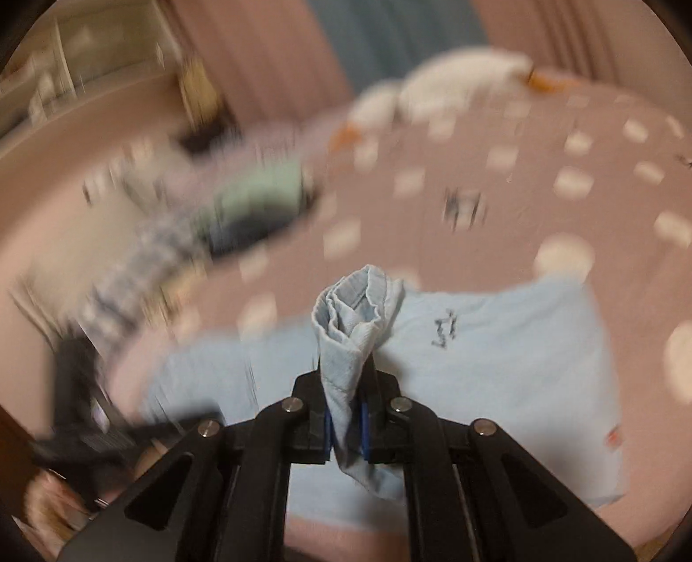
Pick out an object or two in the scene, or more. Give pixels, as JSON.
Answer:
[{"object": "bunched hem", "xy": [357, 312]}]

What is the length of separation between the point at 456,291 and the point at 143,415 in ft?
1.578

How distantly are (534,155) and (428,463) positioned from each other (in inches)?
21.54

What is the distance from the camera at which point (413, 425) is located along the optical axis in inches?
2.66

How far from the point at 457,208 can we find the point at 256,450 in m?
0.394

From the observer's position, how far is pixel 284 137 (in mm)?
1162

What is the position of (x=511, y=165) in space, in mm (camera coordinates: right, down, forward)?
(296, -208, 391)

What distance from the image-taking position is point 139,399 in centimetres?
33.8

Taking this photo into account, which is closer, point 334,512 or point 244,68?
point 334,512

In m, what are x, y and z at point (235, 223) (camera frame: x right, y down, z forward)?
(-0.220, -0.114, 0.501)

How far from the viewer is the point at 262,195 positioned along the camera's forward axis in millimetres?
467

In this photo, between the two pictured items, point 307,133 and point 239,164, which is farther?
point 307,133

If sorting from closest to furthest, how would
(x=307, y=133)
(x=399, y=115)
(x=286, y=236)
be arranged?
1. (x=286, y=236)
2. (x=399, y=115)
3. (x=307, y=133)

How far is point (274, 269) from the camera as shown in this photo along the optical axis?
18.16 inches

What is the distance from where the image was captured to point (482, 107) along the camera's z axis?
0.487m

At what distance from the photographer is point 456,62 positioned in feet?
1.750

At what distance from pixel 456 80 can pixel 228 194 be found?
0.657 meters

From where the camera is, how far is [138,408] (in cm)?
32.1
